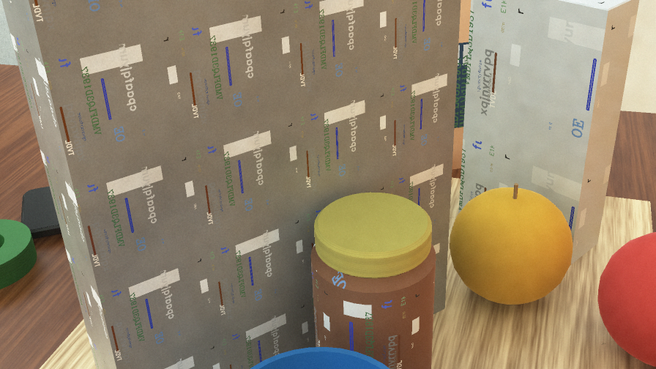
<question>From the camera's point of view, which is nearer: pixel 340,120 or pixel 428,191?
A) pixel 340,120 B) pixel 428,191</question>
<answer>A)</answer>
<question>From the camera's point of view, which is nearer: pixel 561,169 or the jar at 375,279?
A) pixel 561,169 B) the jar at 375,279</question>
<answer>B)</answer>
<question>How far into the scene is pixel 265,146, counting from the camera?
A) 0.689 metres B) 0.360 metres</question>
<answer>B)</answer>
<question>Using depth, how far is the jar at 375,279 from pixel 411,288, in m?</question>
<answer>0.018 metres</answer>
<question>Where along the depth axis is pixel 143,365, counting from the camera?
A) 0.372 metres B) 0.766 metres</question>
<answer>A)</answer>
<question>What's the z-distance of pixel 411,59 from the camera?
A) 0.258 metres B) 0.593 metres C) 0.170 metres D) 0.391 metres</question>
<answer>D)</answer>
